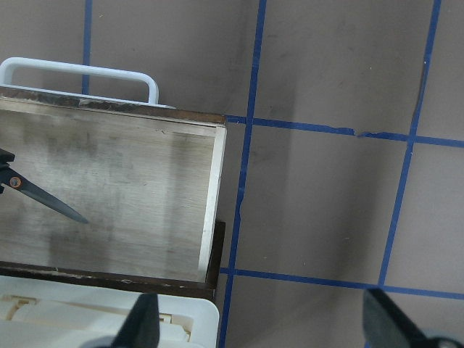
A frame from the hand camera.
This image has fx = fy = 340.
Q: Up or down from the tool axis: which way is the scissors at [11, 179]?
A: up
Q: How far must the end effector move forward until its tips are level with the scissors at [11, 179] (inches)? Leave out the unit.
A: 5.9
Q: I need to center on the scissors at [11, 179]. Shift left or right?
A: left
